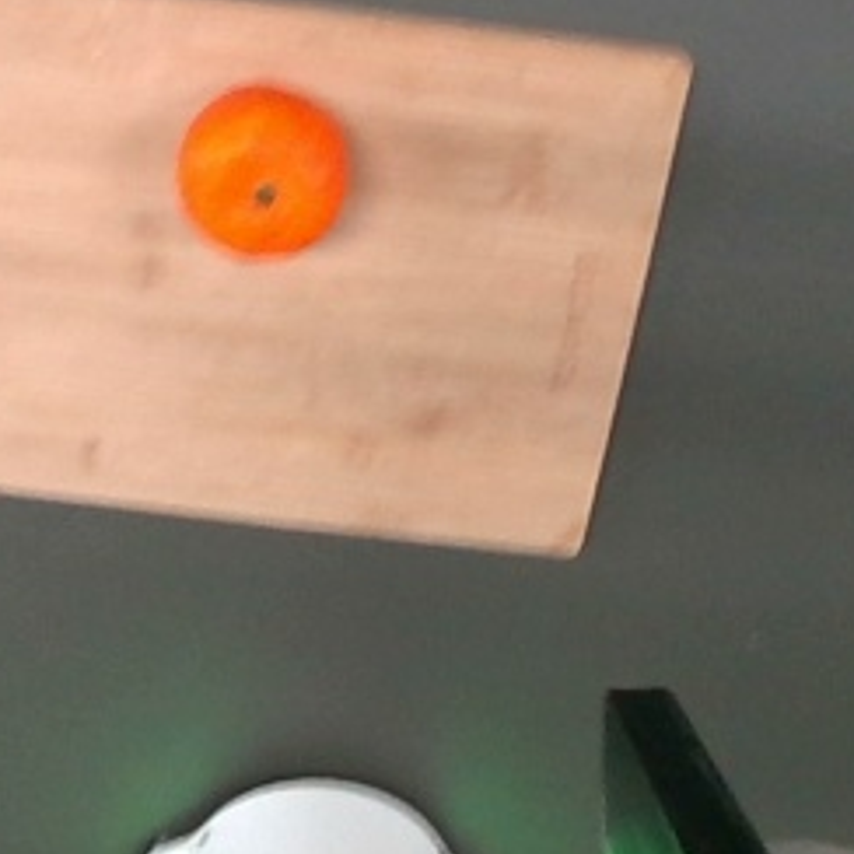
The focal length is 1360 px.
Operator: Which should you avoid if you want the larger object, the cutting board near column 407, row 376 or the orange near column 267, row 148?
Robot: the orange
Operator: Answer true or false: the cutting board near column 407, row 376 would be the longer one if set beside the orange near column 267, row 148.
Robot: true
